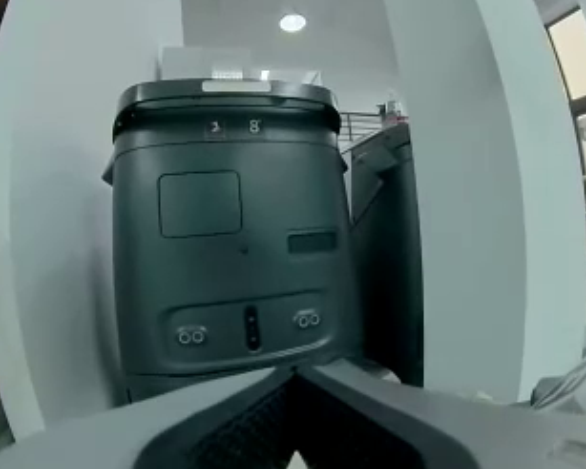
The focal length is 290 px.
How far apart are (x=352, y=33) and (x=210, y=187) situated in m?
6.43

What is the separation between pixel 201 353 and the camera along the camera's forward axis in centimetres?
51.9

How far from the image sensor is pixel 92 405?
1.811ft

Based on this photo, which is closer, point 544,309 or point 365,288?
point 544,309

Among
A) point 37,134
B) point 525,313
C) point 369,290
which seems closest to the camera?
point 525,313

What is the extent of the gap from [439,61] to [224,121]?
427 millimetres

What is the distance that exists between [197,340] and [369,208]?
668 mm

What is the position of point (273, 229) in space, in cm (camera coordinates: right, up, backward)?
(-3.8, 1.0, -56.7)

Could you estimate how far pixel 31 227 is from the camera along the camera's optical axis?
43.1 cm

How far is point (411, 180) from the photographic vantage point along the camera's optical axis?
2.654 feet

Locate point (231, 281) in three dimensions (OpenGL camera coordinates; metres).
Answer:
(-0.116, -0.090, -0.539)

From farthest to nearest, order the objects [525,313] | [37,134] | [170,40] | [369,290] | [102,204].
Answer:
[170,40]
[369,290]
[102,204]
[37,134]
[525,313]

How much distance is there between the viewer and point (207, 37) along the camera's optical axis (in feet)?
16.53

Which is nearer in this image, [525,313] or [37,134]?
[525,313]

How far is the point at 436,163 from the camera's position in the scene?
50.5 cm

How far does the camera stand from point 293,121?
593 millimetres

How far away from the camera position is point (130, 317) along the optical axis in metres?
0.51

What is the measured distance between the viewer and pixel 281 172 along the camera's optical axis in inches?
22.79

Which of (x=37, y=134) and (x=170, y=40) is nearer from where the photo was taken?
(x=37, y=134)

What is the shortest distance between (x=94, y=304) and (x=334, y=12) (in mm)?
6245

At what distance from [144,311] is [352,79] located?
731.7 cm

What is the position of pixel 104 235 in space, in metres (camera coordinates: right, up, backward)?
(-0.563, -0.004, -0.765)

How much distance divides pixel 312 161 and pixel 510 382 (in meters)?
0.55
